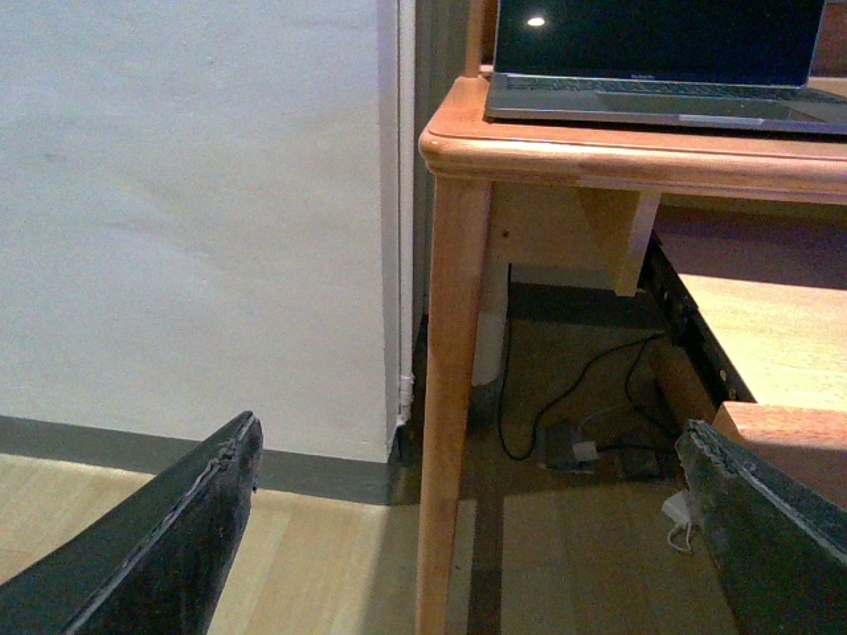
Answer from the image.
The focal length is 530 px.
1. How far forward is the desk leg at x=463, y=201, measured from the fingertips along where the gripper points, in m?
0.274
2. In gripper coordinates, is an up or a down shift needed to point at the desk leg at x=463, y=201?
down
